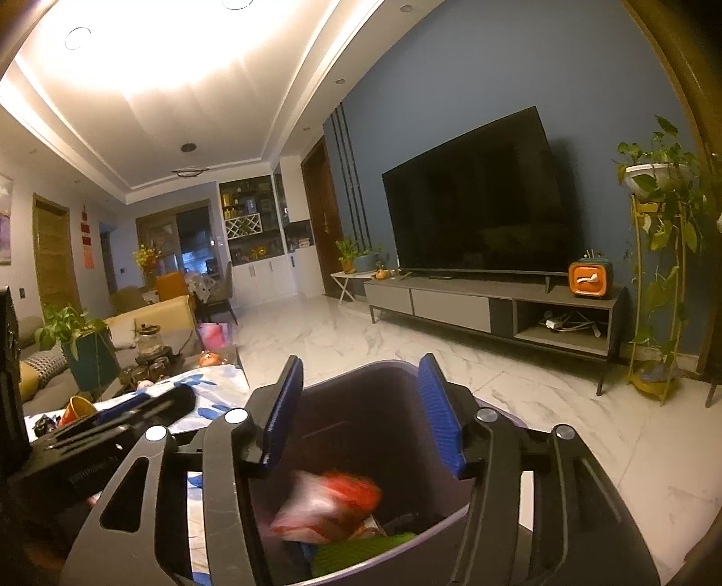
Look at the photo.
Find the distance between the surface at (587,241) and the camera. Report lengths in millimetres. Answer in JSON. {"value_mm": 1028}
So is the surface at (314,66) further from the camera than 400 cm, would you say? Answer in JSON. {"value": false}
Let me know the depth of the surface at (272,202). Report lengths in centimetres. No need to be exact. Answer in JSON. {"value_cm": 473}
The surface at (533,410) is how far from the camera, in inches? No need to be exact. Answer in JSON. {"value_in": 34}
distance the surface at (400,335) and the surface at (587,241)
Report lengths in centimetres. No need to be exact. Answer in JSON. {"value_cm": 143}
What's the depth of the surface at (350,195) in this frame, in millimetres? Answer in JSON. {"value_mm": 3082}
